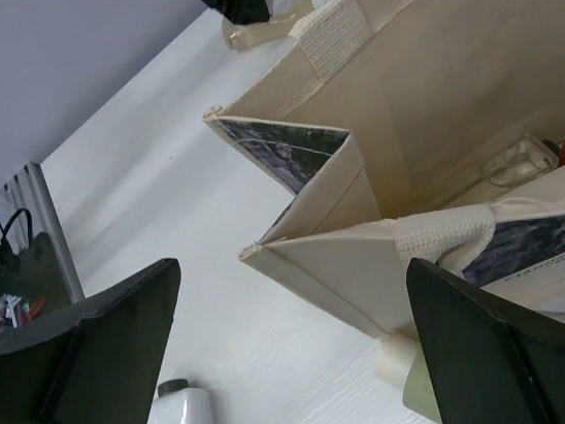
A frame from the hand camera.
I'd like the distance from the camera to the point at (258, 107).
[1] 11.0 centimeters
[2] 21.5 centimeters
2
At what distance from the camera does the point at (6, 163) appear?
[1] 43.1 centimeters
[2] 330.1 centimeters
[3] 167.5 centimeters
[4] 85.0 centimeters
4
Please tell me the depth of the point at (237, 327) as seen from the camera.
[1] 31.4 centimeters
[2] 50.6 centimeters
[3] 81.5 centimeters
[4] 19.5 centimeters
2
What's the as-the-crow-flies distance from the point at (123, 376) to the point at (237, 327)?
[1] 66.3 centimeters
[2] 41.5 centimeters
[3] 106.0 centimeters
2
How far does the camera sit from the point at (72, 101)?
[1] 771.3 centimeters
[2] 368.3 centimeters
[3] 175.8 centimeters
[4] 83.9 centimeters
4
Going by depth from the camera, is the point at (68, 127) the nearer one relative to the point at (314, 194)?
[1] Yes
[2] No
2
